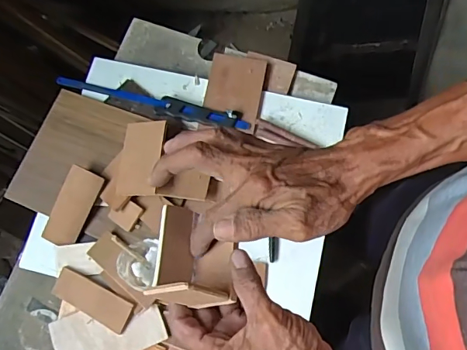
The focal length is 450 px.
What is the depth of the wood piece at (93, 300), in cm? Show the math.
Edge pixels: (57, 279), (129, 320)
True size ≈ 11.1 cm
Apparent size = √((129 − 57)² + (320 − 279)²) = 83 px
Distance from the camera = focal length × true size ÷ apparent size = 450 × 11.1 ÷ 83 = 60.2 cm
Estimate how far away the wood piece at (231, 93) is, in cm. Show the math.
Edge pixels: (261, 59), (246, 132)
True size ≈ 11.3 cm
Apparent size = √((261 − 246)² + (132 − 59)²) = 75 px
Distance from the camera = focal length × true size ÷ apparent size = 450 × 11.3 ÷ 75 = 67.8 cm
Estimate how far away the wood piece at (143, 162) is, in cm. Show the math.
Edge pixels: (146, 121), (134, 195)
True size ≈ 10.4 cm
Apparent size = √((146 − 134)² + (195 − 121)²) = 75 px
Distance from the camera = focal length × true size ÷ apparent size = 450 × 10.4 ÷ 75 = 62.4 cm
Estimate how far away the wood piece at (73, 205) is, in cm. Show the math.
Edge pixels: (90, 171), (55, 244)
True size ≈ 11.4 cm
Apparent size = √((90 − 55)² + (244 − 171)²) = 81 px
Distance from the camera = focal length × true size ÷ apparent size = 450 × 11.4 ÷ 81 = 63.3 cm
